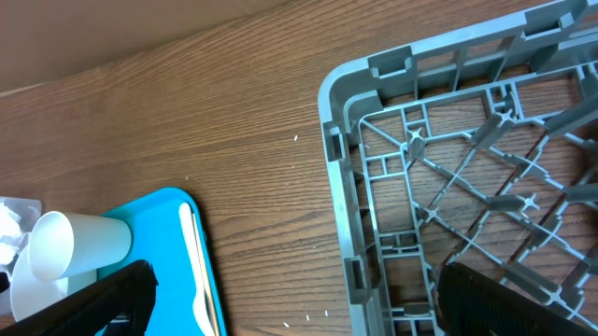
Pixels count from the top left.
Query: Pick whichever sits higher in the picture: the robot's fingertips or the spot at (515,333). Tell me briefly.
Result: The robot's fingertips are higher in the picture.
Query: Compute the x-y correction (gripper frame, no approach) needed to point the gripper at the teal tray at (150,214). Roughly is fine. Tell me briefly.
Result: Go 19 centimeters to the left and 15 centimeters down.
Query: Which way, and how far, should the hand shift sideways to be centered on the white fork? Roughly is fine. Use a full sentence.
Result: I need to move sideways to line up with the white fork, and the move is 11 centimeters to the left.
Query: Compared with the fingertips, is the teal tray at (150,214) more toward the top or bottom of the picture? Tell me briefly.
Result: The teal tray at (150,214) is nearer the top of the picture than the fingertips.
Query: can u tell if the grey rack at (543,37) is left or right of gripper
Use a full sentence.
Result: To center on the grey rack, the arm must translate right.
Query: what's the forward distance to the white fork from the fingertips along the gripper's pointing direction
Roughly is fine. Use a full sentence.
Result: To be level with the white fork, the gripper must still advance 16 centimeters.
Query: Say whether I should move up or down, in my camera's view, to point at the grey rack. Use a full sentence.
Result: Going by the hand-eye camera, the hand must shift toward the grey rack up.
